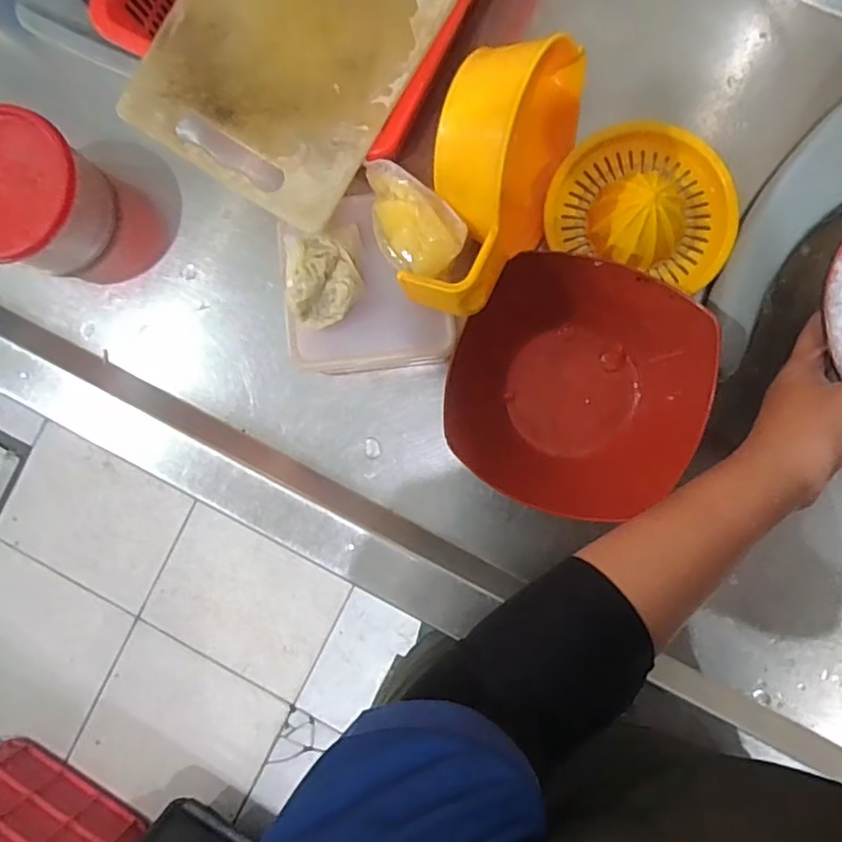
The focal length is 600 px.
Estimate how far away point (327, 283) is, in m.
0.391
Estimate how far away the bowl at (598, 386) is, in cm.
43.2
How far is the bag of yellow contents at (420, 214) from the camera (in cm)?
39.5
